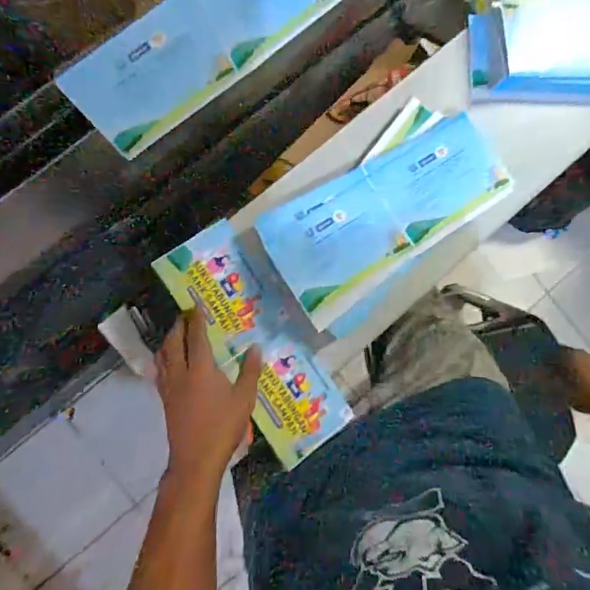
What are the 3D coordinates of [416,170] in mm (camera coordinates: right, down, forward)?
(152, -156, 564)

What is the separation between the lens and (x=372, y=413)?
0.613m

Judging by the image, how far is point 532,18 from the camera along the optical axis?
2.224 feet

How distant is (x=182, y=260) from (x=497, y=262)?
100.9cm

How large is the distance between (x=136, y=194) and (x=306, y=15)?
0.984 ft

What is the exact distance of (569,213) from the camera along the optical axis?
1.281 m

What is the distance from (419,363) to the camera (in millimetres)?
619

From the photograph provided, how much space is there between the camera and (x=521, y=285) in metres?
1.317

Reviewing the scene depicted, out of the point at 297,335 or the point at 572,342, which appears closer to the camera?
the point at 297,335

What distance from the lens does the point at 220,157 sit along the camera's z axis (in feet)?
2.218

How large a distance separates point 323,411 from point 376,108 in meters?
0.402

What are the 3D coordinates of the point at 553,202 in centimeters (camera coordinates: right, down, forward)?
(71.7, -25.9, 125.8)

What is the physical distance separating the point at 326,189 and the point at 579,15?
0.499m

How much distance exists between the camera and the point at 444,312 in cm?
68.1

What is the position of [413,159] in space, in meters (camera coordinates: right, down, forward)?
(0.148, -0.171, 0.566)

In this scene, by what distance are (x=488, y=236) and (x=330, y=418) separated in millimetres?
870

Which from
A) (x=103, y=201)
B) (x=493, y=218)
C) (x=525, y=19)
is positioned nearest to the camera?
(x=103, y=201)

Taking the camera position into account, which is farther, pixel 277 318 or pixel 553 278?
pixel 553 278

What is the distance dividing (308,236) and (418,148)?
180 millimetres

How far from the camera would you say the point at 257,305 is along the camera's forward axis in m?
0.604

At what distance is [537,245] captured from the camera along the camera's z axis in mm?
1295

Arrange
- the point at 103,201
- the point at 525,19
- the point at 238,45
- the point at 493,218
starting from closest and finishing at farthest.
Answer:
the point at 238,45 → the point at 103,201 → the point at 525,19 → the point at 493,218

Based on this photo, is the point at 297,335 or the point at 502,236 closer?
the point at 297,335
